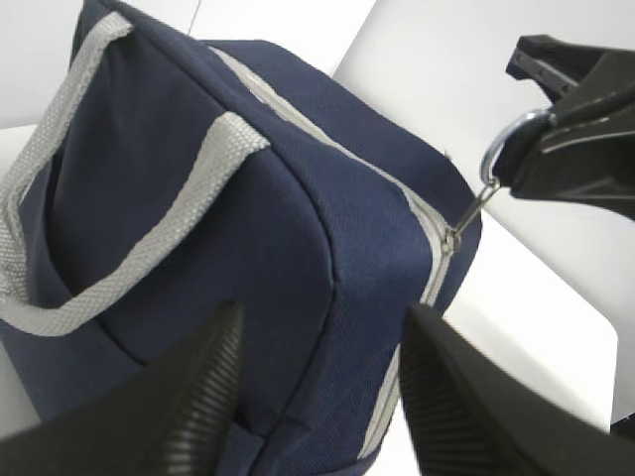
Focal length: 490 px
### does the spot at pixel 125,318 sit further than 100 millimeters away from the lens
Write 1 for yes and 0 for no.
1

### From the camera's point of view, which is nearer: the spot at pixel 172,184 or the spot at pixel 549,56?
the spot at pixel 172,184

### Next: depth of the spot at pixel 419,64 minus depth of the spot at pixel 525,179.
603 millimeters

### Between the spot at pixel 356,343 and the spot at pixel 459,294, how much farther out is the latter?
430 millimeters

### Please compute the straight-line distance between the spot at pixel 125,318 and the spot at pixel 356,343.
89 millimeters

### If you measured straight from the spot at pixel 419,64 to the spot at pixel 525,179 with a ruler, what would you get?
651 millimeters

